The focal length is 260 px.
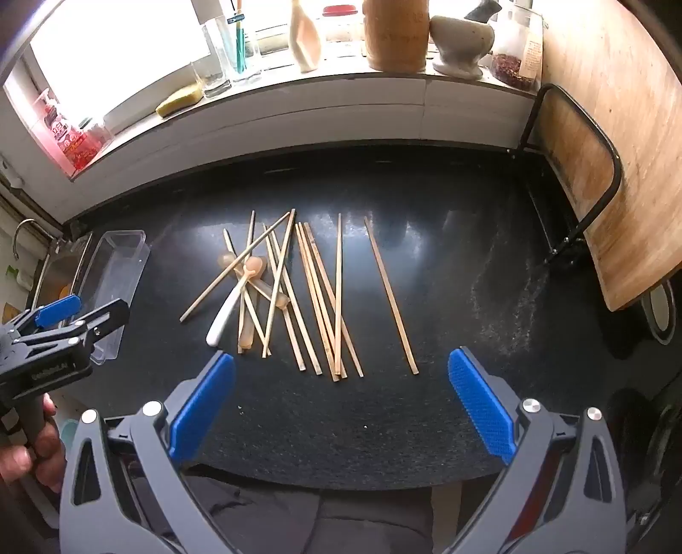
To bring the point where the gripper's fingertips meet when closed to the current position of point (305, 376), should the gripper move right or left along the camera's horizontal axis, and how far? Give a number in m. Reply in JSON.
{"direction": "left", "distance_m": 0.047}

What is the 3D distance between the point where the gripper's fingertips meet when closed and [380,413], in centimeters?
19.8

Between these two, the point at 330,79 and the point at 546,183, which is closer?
the point at 330,79

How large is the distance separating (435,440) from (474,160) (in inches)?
18.22

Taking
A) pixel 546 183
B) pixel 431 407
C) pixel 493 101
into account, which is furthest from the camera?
pixel 546 183

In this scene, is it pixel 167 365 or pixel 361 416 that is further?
pixel 167 365

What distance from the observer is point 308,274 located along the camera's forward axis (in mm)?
358

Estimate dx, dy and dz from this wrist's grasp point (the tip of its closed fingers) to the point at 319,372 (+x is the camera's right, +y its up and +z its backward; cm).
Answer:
(-3.0, -7.6, -17.5)

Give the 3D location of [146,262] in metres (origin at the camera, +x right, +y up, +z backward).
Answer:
(-0.389, 0.033, -0.411)

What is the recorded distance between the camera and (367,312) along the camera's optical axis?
33.2 centimetres

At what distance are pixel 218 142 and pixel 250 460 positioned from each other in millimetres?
521

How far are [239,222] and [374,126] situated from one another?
0.925 ft

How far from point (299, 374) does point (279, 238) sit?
0.671 feet

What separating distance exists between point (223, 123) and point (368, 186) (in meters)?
0.28

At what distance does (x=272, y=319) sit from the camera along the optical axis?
0.31 meters

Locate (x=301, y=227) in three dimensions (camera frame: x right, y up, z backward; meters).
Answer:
(-0.063, 0.079, -0.393)

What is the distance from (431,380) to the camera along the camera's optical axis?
28.7cm

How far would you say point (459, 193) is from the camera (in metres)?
0.40

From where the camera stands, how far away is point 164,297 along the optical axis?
0.37 m

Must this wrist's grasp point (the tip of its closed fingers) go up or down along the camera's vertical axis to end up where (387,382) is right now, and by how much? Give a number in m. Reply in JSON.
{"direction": "down", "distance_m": 0.086}

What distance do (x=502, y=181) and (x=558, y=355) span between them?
12.68 inches

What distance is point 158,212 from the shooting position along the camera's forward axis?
0.47m

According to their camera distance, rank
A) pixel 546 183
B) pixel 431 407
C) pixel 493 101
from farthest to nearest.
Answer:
pixel 546 183 → pixel 493 101 → pixel 431 407

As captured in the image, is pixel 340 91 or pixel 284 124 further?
pixel 284 124

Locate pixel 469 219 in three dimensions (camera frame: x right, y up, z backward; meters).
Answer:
(0.202, 0.096, -0.374)

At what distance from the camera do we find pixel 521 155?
37.1cm

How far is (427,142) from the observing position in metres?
0.40
